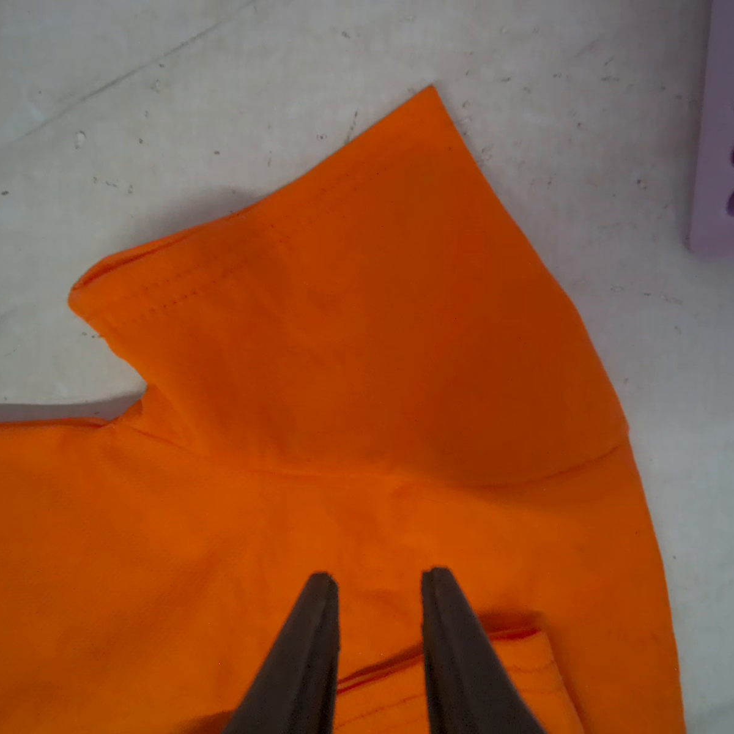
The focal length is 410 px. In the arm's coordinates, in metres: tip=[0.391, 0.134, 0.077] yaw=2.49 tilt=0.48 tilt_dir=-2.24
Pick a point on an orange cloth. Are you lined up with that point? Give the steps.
Orange cloth: pixel (374, 424)
Going straight down, the gripper lands at: (379, 508)
Gap right in the image: about -0.002 m
Gap up in the image: about 0.030 m
Image right, in the arm's axes = (cos(yaw), sin(yaw)) = (cos(2.49), sin(2.49)) = (-0.795, 0.606)
Image up, in the arm's axes = (-sin(yaw), cos(yaw)) = (-0.606, -0.795)
Move = gap right * image right + gap up * image up = -0.002 * (-0.795, 0.606) + 0.030 * (-0.606, -0.795) = (-0.017, -0.025) m
Target = tip + move = (0.391, 0.134) + (-0.017, -0.025) = (0.374, 0.109) m
Distance to move = sqrt((-0.017)^2 + (-0.025)^2) = 0.030 m
Lined up (within 0.02 m)? 0.030 >= 0.02, so no
